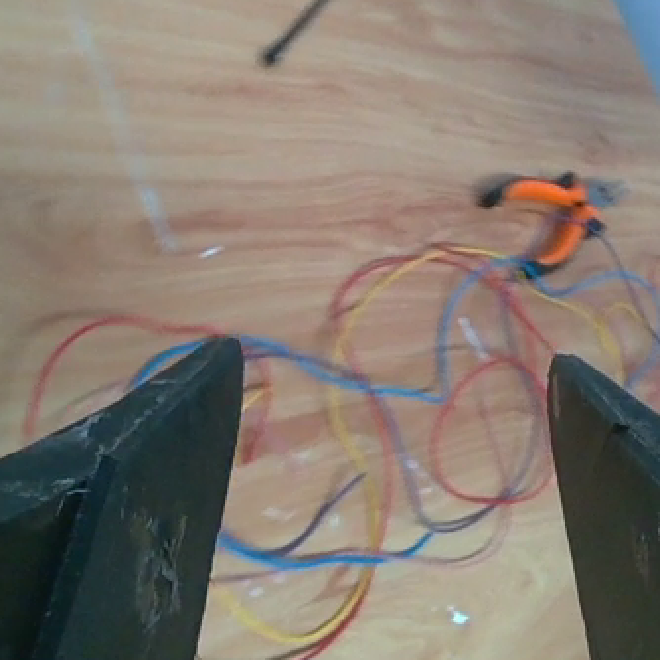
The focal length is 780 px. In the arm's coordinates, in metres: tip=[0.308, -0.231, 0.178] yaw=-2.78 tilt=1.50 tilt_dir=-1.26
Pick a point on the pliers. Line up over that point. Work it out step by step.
Pliers: at (577, 198)
Spot straight below the gripper: (102, 547)
Error right in the image ~ 0.253 m
Error up in the image ~ 0.274 m
Image right, in the arm's axes = (cos(yaw), sin(yaw)) = (cos(-2.78), sin(-2.78)) = (-0.935, -0.354)
Image up, in the arm's axes = (-sin(yaw), cos(yaw)) = (0.354, -0.935)
Move = error right * image right + error up * image up = 0.253 * (-0.935, -0.354) + 0.274 * (0.354, -0.935) = (-0.140, -0.346) m
Goal = tip + move = (0.308, -0.231) + (-0.140, -0.346) = (0.168, -0.577) m
Distance to move = sqrt((-0.140)**2 + (-0.346)**2) = 0.373 m
Lined up already (within 0.02 m)? 0.373 >= 0.02, so no
